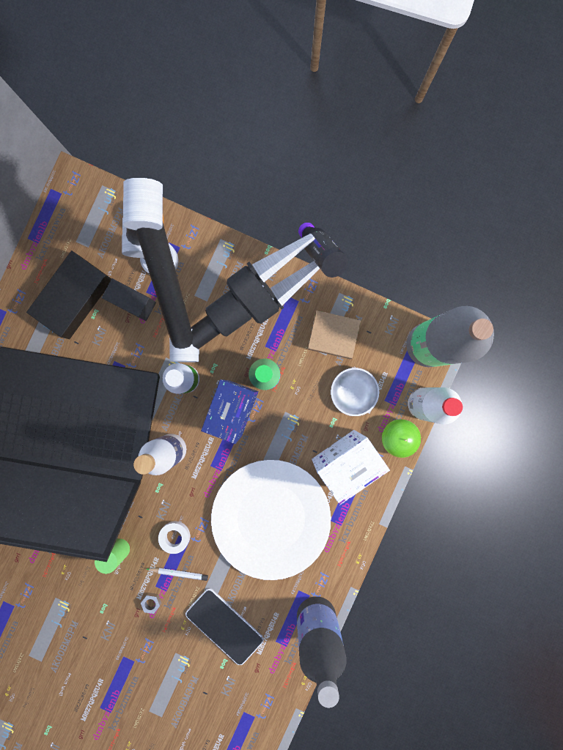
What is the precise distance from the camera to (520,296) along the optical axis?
2.061 metres

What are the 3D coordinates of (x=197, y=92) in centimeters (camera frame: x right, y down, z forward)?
(-29.3, -98.5, 207.6)

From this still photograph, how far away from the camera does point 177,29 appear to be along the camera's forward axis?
2.081 meters

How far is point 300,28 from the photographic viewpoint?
2081 millimetres

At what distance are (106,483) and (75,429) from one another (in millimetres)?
121

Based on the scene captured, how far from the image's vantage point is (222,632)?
44.95 inches

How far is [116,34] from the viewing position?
6.825 ft

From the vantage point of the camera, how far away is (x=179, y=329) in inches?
39.52

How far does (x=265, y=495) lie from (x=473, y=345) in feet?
1.631

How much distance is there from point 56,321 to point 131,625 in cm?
59.8

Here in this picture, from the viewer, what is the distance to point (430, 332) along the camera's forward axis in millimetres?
975

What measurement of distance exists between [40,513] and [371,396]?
25.06 inches

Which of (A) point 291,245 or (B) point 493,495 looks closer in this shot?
(A) point 291,245

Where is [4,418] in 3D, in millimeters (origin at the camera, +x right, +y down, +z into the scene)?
(-532, 84, 1146)

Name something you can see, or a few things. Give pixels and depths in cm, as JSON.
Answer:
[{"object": "cylinder", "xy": [115, 557], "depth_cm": 106.5}, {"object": "box", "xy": [69, 296], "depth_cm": 111.4}]

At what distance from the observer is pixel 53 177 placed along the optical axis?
3.834 feet

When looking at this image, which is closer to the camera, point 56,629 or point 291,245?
point 291,245

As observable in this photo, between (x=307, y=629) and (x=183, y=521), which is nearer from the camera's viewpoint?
(x=307, y=629)
